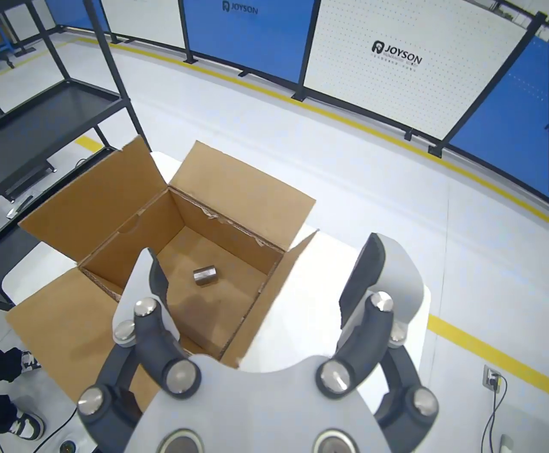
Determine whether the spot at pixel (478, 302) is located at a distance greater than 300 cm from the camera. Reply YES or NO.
NO
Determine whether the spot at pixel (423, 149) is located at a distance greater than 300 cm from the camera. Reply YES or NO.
NO
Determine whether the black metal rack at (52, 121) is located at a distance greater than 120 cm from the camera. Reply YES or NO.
NO
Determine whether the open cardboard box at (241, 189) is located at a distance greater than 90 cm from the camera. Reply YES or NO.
NO
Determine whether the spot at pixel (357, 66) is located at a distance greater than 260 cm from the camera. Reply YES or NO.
NO
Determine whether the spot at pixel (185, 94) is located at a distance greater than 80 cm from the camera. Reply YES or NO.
YES
